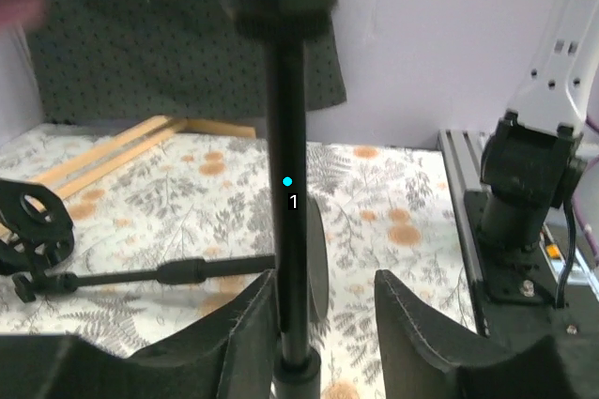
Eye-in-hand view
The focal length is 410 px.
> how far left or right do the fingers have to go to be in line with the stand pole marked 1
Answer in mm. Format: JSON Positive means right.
{"right_mm": -10}
